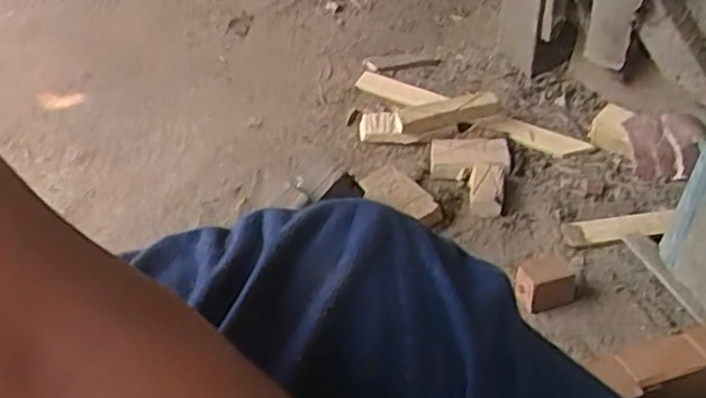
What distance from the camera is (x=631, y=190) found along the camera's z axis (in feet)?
2.72

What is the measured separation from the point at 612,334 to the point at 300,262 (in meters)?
0.45

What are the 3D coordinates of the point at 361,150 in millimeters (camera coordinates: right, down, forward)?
(11, -63, 937)

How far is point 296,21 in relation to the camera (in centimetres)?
122.0

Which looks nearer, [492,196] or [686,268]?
[686,268]

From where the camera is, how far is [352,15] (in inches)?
45.49

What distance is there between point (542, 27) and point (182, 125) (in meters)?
0.49

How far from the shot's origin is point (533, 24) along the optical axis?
0.96 meters

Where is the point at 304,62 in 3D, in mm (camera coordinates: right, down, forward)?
(-74, -207, 1103)

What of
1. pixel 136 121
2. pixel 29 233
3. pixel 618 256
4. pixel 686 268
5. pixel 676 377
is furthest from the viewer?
pixel 136 121

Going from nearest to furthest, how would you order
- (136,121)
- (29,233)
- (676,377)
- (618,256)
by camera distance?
(29,233) < (676,377) < (618,256) < (136,121)

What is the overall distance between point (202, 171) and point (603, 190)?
473 mm

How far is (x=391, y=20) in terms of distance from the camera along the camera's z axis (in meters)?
1.16

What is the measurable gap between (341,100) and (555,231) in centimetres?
35.8

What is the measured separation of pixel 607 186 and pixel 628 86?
18.0cm

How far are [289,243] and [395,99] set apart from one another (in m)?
0.68

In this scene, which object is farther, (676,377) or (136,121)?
(136,121)

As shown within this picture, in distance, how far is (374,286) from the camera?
330 millimetres

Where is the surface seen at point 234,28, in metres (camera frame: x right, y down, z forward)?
(-0.204, -0.293, 1.251)

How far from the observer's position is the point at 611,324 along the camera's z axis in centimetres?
68.3

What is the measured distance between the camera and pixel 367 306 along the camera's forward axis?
32.7cm

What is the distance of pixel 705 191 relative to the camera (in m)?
0.63

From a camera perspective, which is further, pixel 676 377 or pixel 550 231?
pixel 550 231
